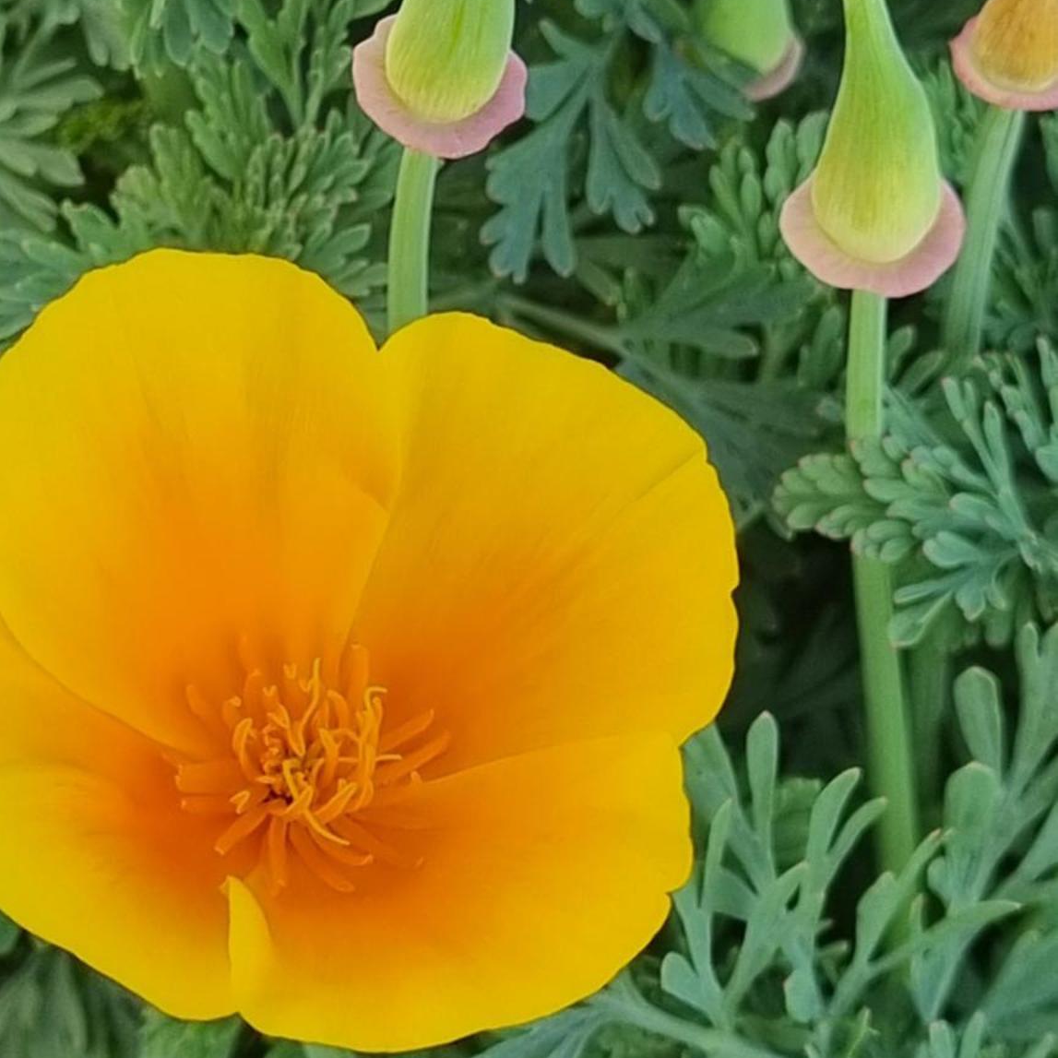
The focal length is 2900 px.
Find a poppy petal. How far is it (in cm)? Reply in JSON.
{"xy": [49, 794], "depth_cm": 19.8}
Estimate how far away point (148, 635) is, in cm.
21.4
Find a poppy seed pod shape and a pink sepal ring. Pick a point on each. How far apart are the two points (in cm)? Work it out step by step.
Poppy seed pod shape: at (453, 19), depth ≈ 19.3 cm
Pink sepal ring: at (872, 272), depth ≈ 20.2 cm
Offset across the image ≈ 3.4 cm
Depth offset = 20.2 - 19.3 = 0.9 cm
Straight-line distance = √(offset across the image² + depth offset²) = √(3.4² + 0.9²) = 3.5 cm
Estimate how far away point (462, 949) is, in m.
0.195
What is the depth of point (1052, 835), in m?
0.214
